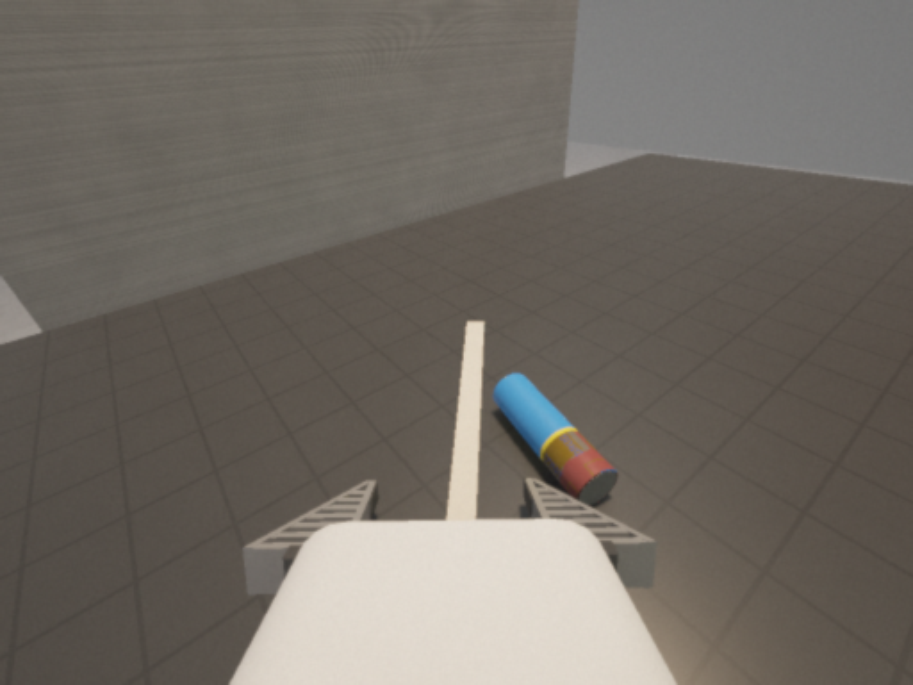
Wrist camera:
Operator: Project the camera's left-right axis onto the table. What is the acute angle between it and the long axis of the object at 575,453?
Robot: 65°
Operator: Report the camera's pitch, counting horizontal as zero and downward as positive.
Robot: 34°
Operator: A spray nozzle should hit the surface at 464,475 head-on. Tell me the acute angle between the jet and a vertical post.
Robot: 0°
